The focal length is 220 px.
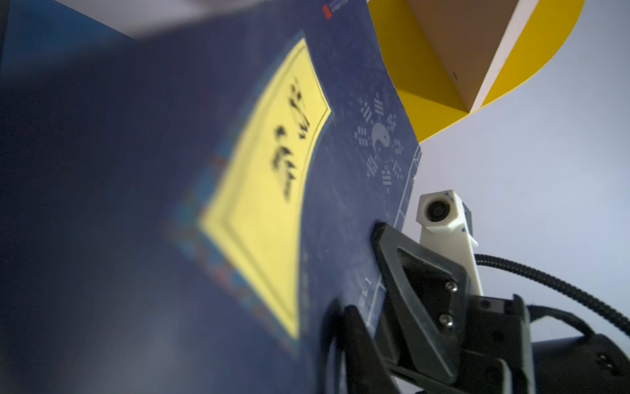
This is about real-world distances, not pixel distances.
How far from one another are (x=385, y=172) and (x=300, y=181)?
70 millimetres

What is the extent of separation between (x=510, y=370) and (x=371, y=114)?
12.8 cm

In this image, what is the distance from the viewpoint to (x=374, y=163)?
4.85 inches

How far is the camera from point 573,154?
1.611ft

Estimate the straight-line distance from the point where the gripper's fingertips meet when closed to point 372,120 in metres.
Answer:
0.10

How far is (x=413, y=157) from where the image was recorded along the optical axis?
16.2cm

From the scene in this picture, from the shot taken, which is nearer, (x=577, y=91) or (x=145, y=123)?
(x=145, y=123)

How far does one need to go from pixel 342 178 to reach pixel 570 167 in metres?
0.69

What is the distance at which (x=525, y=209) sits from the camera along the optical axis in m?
0.53

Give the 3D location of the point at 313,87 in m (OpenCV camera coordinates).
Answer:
(-0.002, -0.041, 0.092)

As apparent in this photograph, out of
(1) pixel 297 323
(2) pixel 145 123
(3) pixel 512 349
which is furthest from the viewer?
(3) pixel 512 349

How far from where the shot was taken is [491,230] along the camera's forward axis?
56.1 cm

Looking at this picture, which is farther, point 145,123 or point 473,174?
point 473,174

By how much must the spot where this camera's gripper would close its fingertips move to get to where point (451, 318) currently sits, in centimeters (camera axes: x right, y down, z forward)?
(6.3, 0.4, 0.9)

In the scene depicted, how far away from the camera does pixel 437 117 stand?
270mm

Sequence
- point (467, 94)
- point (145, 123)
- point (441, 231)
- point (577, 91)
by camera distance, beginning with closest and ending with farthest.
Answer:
1. point (145, 123)
2. point (441, 231)
3. point (467, 94)
4. point (577, 91)

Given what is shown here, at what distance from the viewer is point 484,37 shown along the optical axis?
0.498 ft

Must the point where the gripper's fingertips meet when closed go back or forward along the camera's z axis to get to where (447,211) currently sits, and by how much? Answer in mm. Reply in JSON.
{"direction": "forward", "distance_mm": 75}

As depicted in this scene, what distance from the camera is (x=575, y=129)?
18.95 inches

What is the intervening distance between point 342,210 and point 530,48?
292 millimetres

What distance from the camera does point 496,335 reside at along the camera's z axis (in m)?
0.10

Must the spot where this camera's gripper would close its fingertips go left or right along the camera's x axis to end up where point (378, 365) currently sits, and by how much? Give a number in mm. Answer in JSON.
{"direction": "right", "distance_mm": 17}

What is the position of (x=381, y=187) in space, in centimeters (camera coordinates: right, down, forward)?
(3.5, -0.3, 12.4)

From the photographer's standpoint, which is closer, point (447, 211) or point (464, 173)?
point (447, 211)

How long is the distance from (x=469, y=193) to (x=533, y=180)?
13.1 centimetres

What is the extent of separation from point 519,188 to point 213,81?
2.264 feet

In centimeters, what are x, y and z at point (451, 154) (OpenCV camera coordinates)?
(33.5, -9.3, 55.7)
